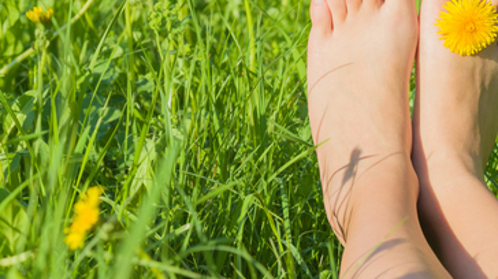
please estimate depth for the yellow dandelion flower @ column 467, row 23 The camera is 36.7 in from the yellow dandelion flower @ column 467, row 23.
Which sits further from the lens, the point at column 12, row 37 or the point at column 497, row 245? The point at column 12, row 37 sits farther back.
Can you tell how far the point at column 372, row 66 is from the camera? Somewhere near 39.4 in.
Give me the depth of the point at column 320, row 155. About 36.7 in.
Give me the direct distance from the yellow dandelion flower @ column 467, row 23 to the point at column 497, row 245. Looks like 7.8 in.
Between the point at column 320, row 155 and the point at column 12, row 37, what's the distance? About 10.9 in apart.
